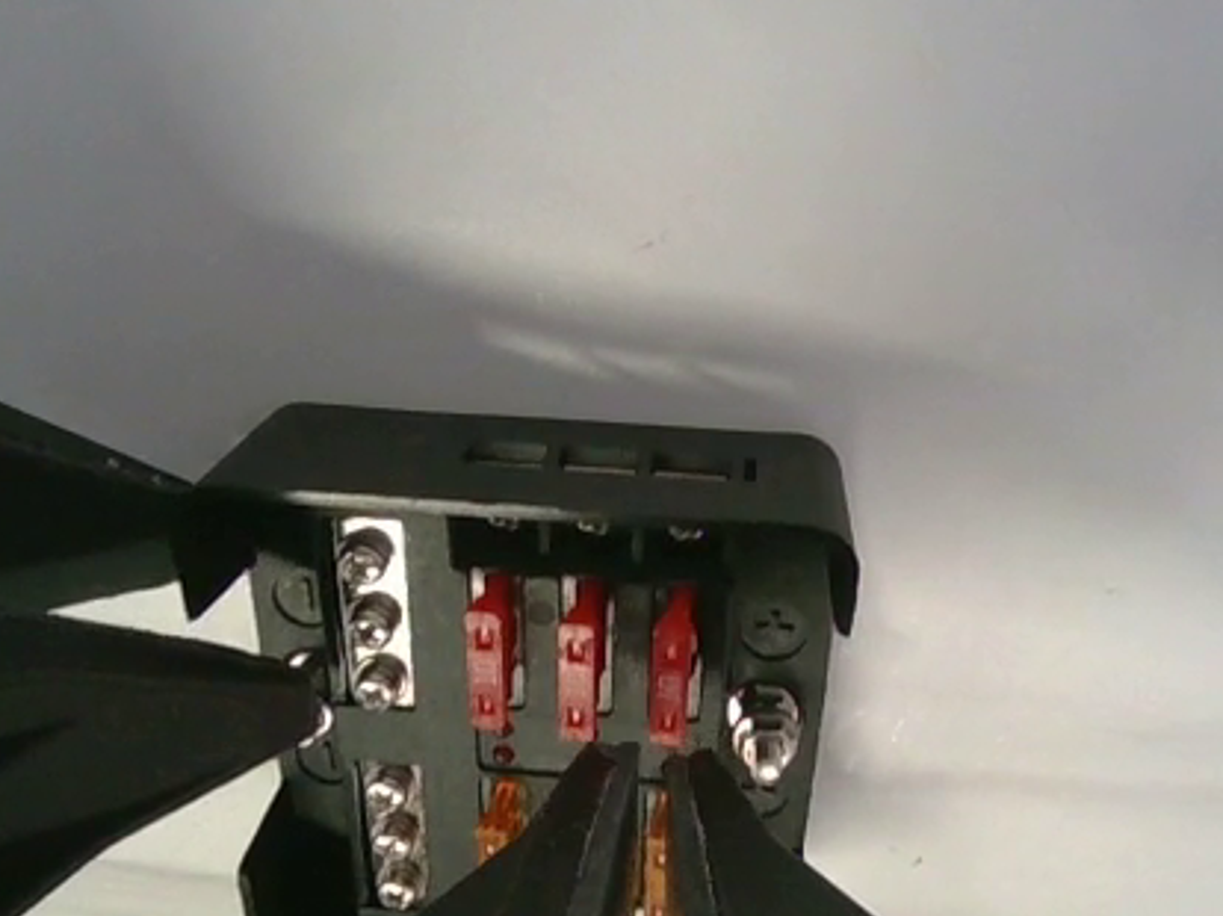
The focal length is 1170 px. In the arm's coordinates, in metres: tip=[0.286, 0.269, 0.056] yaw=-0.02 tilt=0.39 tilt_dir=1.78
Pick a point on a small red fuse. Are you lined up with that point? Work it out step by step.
Small red fuse: at (494, 610)
Going straight down, the gripper lands at: (641, 703)
Error right in the picture ≈ -0.018 m
Error up in the picture ≈ 0.016 m
Picture right, in the arm's axes = (cos(yaw), sin(yaw)) = (cos(-0.02), sin(-0.02)) = (1.000, -0.020)
Picture up, in the arm's axes = (-sin(yaw), cos(yaw)) = (0.020, 1.000)
Move = error right · picture right + error up · picture up = -0.018 · (1.000, -0.020) + 0.016 · (0.020, 1.000) = (-0.018, 0.016) m
New position = tip + move = (0.286, 0.269) + (-0.018, 0.016) = (0.268, 0.285) m
Length of the move = √((-0.018)² + 0.016²) = 0.024 m
Lined up (within 0.02 m)? 0.024 ≥ 0.02, so no
